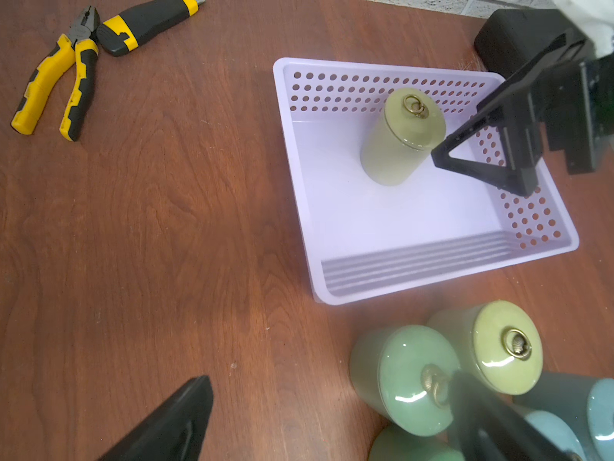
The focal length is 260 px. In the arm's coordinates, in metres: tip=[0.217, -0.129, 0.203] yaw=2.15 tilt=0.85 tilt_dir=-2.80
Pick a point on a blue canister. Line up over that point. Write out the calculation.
Blue canister: pixel (603, 412)
Where the gripper would land: (287, 353)
Gap right in the picture ≈ 0.295 m
Gap up in the picture ≈ -0.050 m
Picture right, in the arm's axes = (cos(yaw), sin(yaw)) = (cos(2.15), sin(2.15)) = (-0.547, 0.837)
Picture up, in the arm's axes = (-sin(yaw), cos(yaw)) = (-0.837, -0.547)
Move = gap right × picture right + gap up × picture up = 0.295 × (-0.547, 0.837) + (-0.050) × (-0.837, -0.547) = (-0.120, 0.274) m
New position = tip + move = (0.217, -0.129) + (-0.120, 0.274) = (0.097, 0.145) m
Length of the move = √((-0.120)² + 0.274²) = 0.299 m
Lined up already (within 0.02 m)? 0.299 ≥ 0.02, so no
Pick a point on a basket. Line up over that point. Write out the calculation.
Basket: pixel (439, 228)
Where the gripper would land: (287, 353)
Gap right in the picture ≈ 0.206 m
Gap up in the picture ≈ 0.151 m
Picture right, in the arm's axes = (cos(yaw), sin(yaw)) = (cos(2.15), sin(2.15)) = (-0.547, 0.837)
Picture up, in the arm's axes = (-sin(yaw), cos(yaw)) = (-0.837, -0.547)
Move = gap right × picture right + gap up × picture up = 0.206 × (-0.547, 0.837) + 0.151 × (-0.837, -0.547) = (-0.239, 0.090) m
New position = tip + move = (0.217, -0.129) + (-0.239, 0.090) = (-0.022, -0.039) m
Length of the move = √((-0.239)² + 0.090²) = 0.255 m
Lined up already (within 0.02 m)? 0.255 ≥ 0.02, so no
